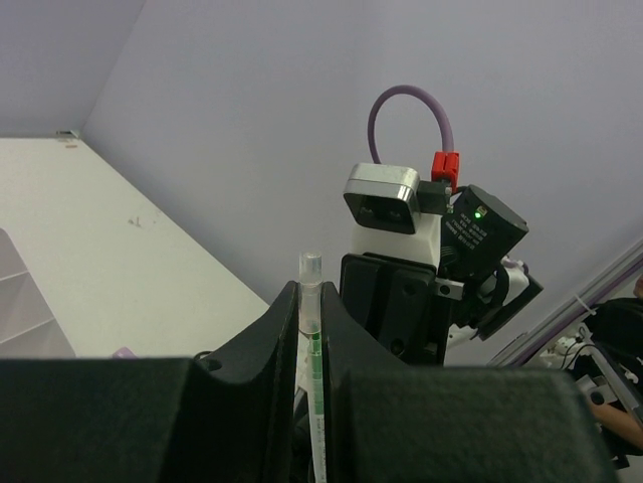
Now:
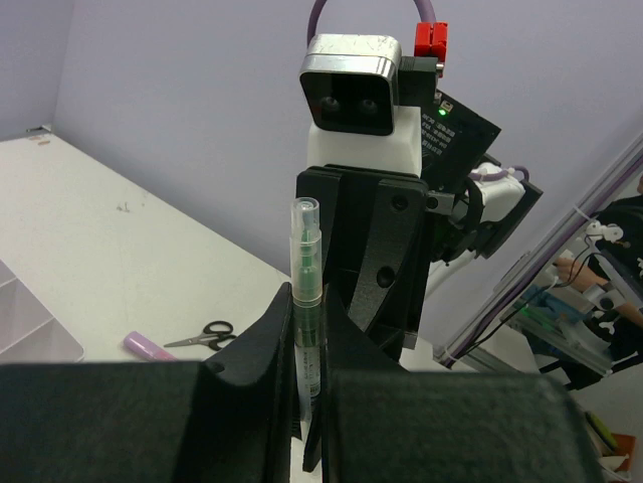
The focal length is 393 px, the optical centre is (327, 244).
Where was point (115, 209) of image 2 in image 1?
[126, 222]
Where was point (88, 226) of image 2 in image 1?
[98, 234]
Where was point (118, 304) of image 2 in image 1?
[113, 316]
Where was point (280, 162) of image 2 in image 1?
[297, 205]
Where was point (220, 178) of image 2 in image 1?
[235, 210]
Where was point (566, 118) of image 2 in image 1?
[576, 209]
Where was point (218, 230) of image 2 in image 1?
[222, 260]
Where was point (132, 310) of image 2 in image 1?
[126, 325]
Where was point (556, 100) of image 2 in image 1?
[568, 191]
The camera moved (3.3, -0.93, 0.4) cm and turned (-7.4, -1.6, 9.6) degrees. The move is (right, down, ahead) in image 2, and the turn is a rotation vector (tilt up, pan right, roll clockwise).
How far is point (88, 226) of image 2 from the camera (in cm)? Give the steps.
Match in image 1: (98, 234)
Lens distortion: small
Without the rotation = (98, 234) rotated by (7.4, 1.6, -9.6) degrees = (109, 221)
Disparity in x = 109 - 88 = 21 px
Pixels from centre = 109 - 327 = -218 px
Depth = (focal length × move right - pixels from centre × move ahead) / disparity = (393 × 3.3 - (-218) × 0.4) / 21 = (1296.9 - (-87.2)) / 21 = 1384.1 / 21 = 65.9 cm
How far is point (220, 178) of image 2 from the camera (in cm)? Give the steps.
Match in image 1: (235, 210)
Lens distortion: small
Without the rotation = (235, 210) rotated by (7.4, 1.6, -9.6) degrees = (236, 174)
Disparity in x = 236 - 220 = 16 px
Pixels from centre = 236 - 327 = -91 px
Depth = (focal length × move right - pixels from centre × move ahead) / disparity = (393 × 3.3 - (-91) × 0.4) / 16 = (1296.9 - (-36.4)) / 16 = 1333.3 / 16 = 83.3 cm
